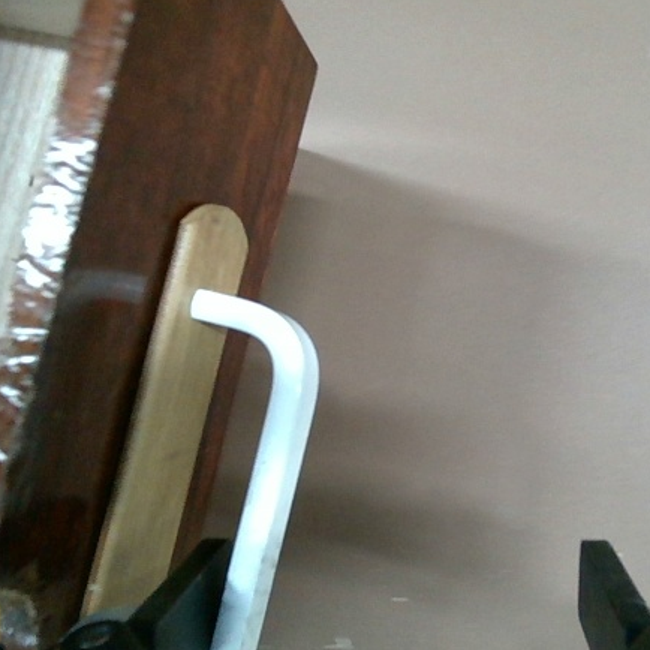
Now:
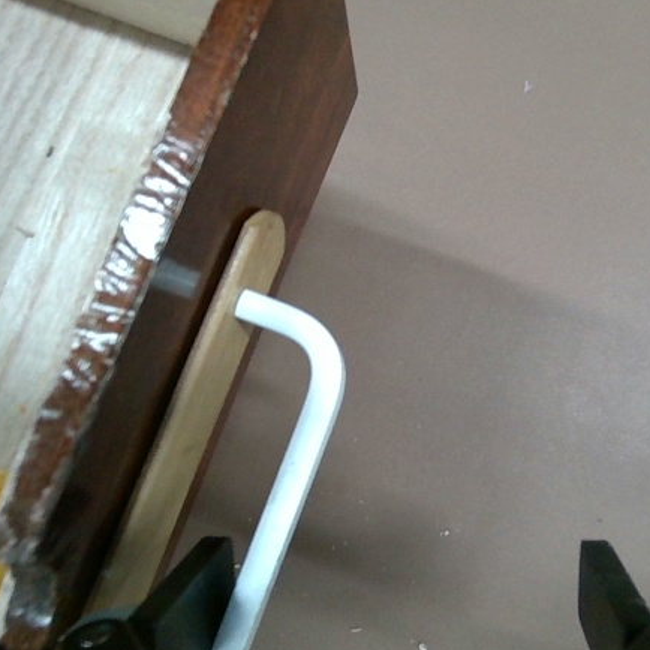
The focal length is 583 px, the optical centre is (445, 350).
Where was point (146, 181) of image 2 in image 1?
moved
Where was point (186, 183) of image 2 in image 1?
moved
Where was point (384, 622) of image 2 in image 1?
out of view
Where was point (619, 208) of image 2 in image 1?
out of view
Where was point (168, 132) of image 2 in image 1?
moved
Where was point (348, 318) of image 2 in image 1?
[478, 336]
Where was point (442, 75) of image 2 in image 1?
[549, 56]
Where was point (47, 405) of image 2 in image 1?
moved
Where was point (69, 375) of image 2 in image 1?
moved
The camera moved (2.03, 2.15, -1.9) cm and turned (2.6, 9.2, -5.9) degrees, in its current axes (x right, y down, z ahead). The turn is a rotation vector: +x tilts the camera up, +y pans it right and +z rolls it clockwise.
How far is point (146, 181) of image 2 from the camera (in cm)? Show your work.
In image 1: it moved, so can't triangulate
Depth by eye ≈ 10.5 cm
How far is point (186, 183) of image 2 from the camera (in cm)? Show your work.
In image 1: it moved, so can't triangulate
Depth by eye ≈ 10.6 cm
